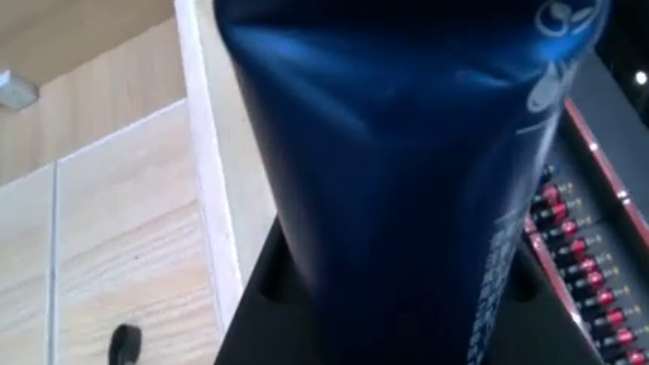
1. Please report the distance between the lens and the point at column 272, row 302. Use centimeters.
It's roughly 8.2 centimeters from the lens.
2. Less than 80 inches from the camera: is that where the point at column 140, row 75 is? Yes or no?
Yes.
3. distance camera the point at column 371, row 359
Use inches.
About 2.5 inches.
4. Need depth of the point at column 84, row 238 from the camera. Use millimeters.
Depth: 381 millimeters.
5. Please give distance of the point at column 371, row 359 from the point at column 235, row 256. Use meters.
They're about 0.268 meters apart.
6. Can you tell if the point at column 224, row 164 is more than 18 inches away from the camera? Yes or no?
No.
